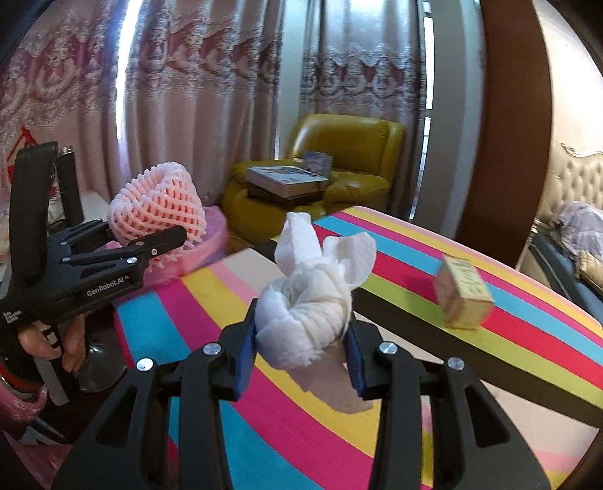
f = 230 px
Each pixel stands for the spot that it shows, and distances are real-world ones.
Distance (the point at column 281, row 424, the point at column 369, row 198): 103.6 centimeters
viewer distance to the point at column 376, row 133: 135.7 centimeters
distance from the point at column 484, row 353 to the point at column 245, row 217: 118.9 centimeters
